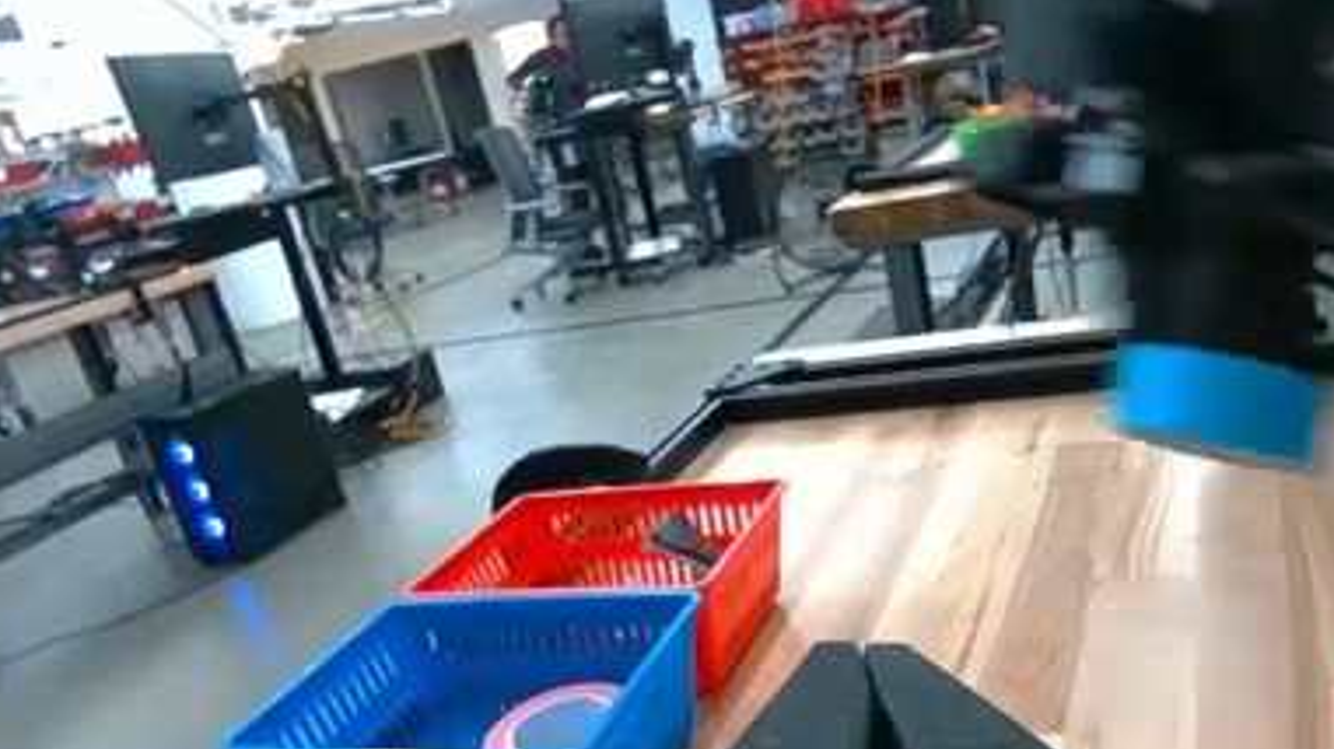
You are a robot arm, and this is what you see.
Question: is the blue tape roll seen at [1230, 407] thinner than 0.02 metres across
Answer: Nope.

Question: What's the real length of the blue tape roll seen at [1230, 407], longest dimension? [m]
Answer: 0.059 metres.

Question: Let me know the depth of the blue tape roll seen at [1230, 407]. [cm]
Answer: 33.8 centimetres.

